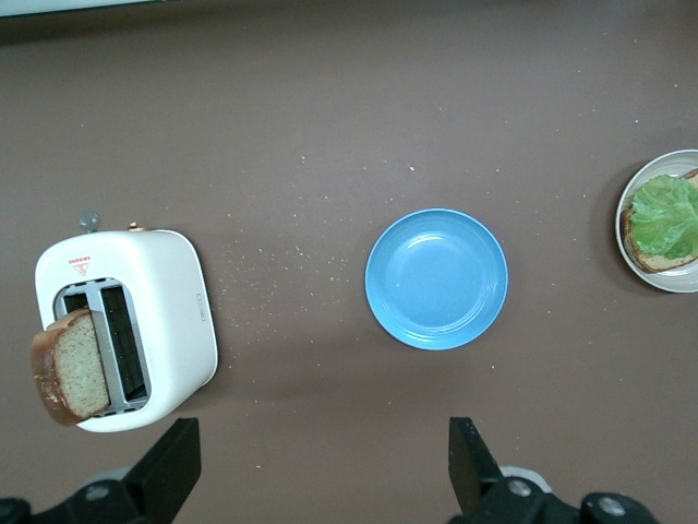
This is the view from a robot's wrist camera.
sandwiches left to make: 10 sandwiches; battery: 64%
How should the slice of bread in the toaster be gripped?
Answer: Gently, so it isn't squashed.
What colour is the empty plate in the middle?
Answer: The empty plate is blue.
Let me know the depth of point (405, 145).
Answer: Relative to the camera, point (405, 145) sits at a depth of 59.9 cm.
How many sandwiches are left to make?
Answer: 10 sandwiches
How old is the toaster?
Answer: Can't tell from the photo.
